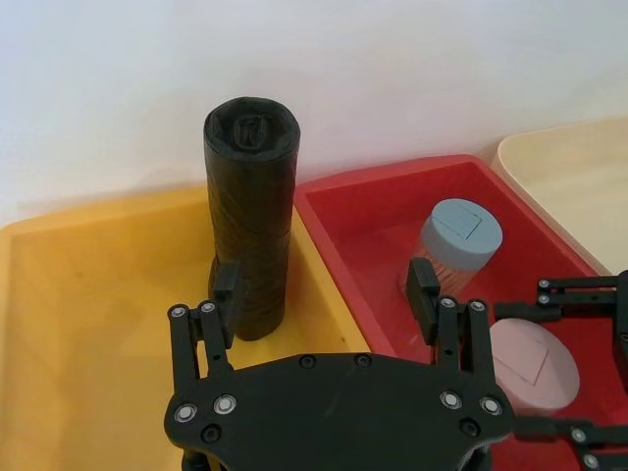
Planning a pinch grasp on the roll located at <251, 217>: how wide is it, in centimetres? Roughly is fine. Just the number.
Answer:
4
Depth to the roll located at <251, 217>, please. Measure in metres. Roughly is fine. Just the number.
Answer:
0.19
